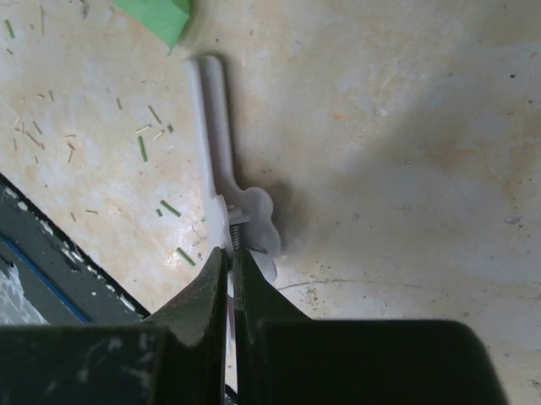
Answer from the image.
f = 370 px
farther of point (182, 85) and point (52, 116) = point (52, 116)
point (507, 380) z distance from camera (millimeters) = 142
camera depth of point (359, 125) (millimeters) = 133
